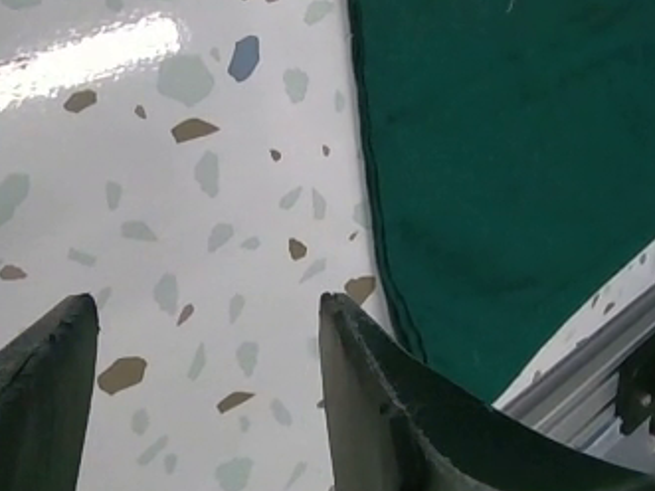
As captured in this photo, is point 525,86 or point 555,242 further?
point 555,242

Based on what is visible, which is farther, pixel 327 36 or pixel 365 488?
pixel 327 36

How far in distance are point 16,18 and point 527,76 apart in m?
0.244

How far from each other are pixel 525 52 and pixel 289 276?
153mm

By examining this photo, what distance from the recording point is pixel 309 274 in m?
0.317

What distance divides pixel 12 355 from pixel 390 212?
0.234m

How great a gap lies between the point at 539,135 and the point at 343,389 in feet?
0.988

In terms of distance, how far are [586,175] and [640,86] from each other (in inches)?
2.37

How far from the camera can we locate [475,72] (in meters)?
0.335

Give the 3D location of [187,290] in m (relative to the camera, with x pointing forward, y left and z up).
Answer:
(0.275, 0.050, -0.016)

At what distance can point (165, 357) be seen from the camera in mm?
280

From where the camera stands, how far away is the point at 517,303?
1.427 feet

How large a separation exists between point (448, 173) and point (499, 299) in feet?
0.333

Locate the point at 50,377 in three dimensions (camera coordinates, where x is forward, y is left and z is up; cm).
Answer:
(10.7, 3.9, -1.8)

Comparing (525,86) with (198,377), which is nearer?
(198,377)

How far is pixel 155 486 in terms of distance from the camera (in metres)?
0.302

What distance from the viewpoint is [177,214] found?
259 mm

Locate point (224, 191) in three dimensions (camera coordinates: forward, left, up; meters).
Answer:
(0.269, 0.036, 0.019)

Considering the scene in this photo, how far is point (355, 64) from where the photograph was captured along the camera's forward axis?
287 mm

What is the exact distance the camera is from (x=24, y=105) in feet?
0.679

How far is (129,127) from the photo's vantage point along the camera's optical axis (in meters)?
0.233

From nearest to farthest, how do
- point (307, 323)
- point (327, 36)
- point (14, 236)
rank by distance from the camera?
point (14, 236) → point (327, 36) → point (307, 323)

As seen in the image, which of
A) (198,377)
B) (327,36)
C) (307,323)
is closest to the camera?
(327,36)
